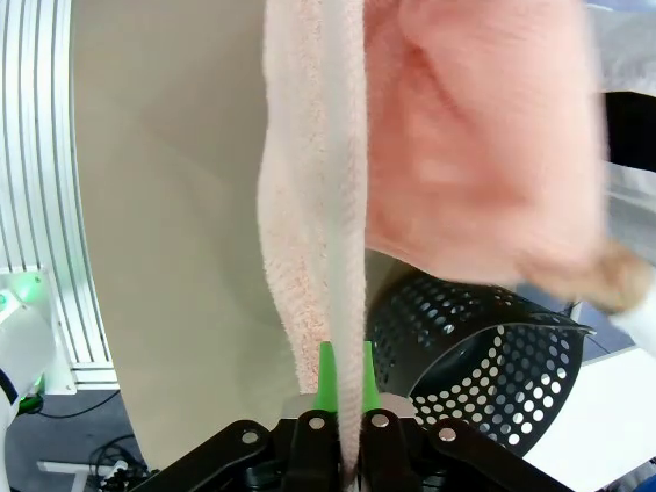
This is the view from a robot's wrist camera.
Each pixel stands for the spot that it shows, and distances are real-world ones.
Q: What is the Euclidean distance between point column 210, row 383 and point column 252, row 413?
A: 8.2 centimetres.
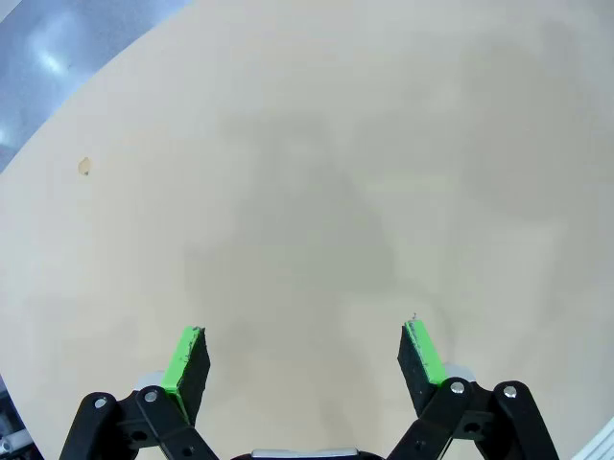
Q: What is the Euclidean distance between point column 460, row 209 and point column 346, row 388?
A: 15.9 centimetres.
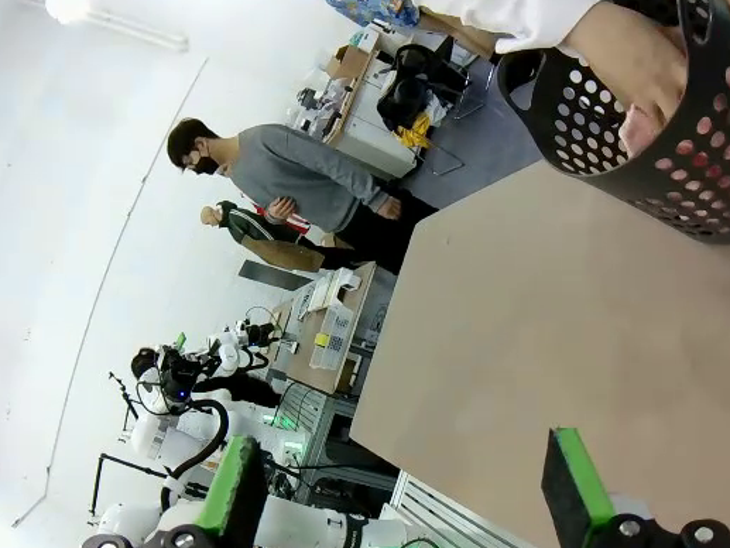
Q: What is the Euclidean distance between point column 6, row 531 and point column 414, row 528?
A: 401.6 centimetres.
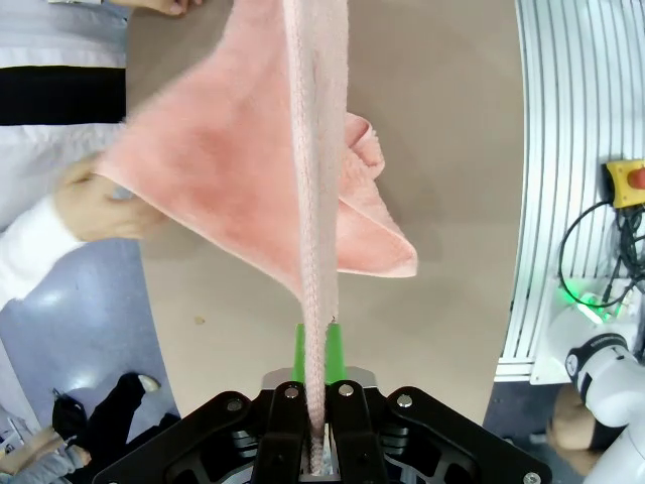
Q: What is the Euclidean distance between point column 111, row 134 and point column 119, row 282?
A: 143.8 centimetres.
